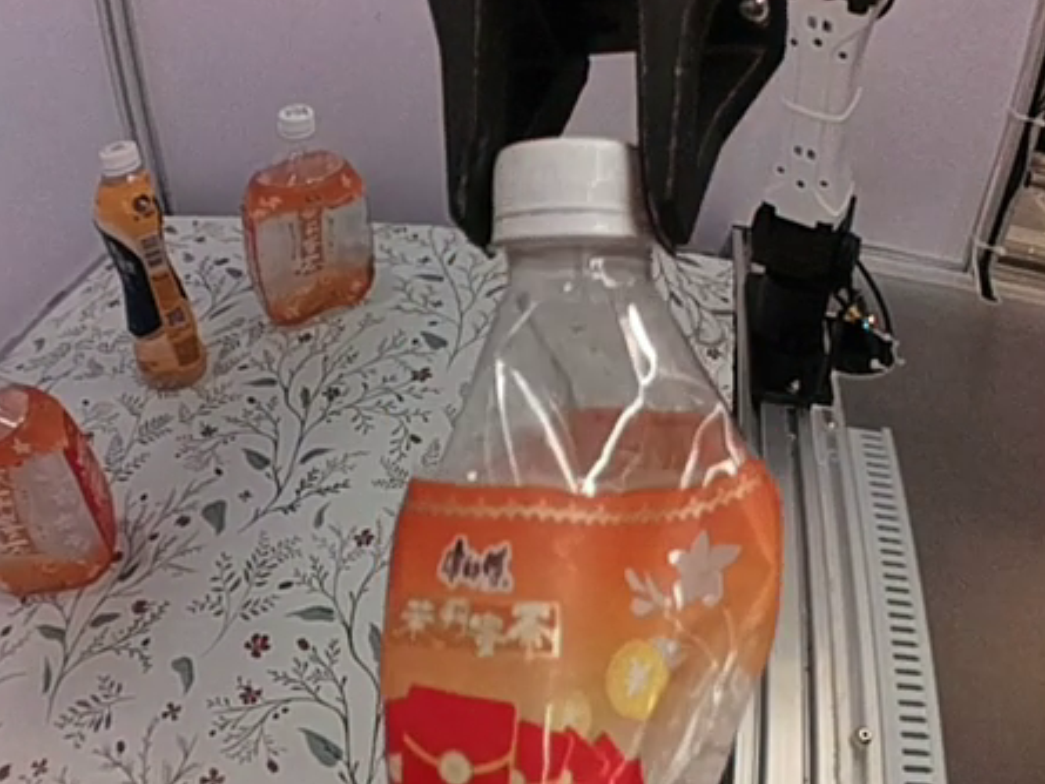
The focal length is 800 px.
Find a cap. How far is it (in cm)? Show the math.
Position in the image: (562, 186)
Edges: (493, 192), (638, 188)
Size in the image = sqrt((638 - 493)^2 + (192 - 188)^2) = 145 px
Actual size: about 2.4 cm
Distance from the camera = focal length * actual size / size in the image = 800 * 2.4 / 145 = 13.2 cm
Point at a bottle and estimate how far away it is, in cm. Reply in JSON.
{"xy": [10, 480], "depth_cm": 40.9}
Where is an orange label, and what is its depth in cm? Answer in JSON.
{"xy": [562, 639], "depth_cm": 9.3}
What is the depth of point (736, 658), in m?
0.101
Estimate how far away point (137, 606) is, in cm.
47.7
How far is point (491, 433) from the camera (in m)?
0.109
